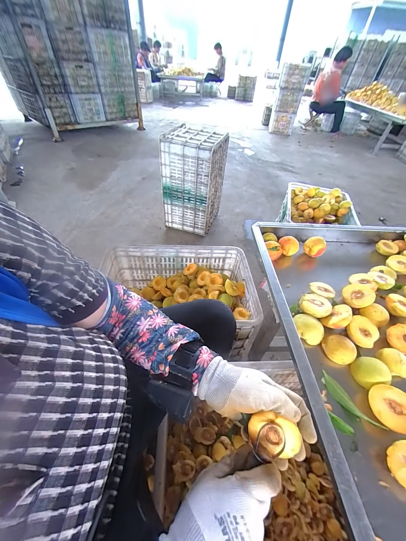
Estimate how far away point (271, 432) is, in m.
0.256
